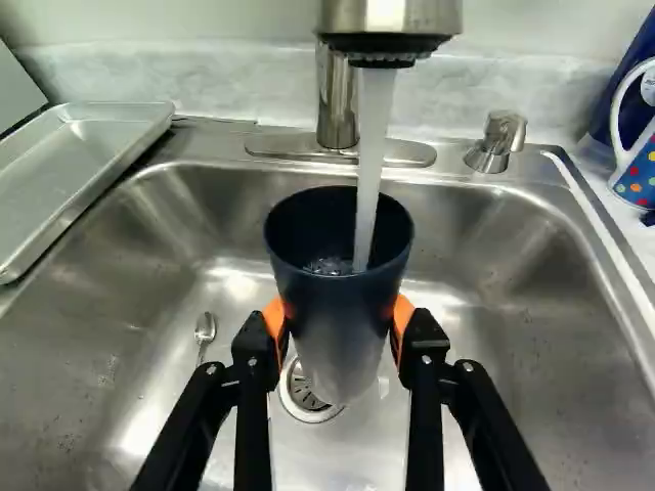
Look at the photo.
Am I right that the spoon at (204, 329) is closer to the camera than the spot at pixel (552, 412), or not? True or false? False.
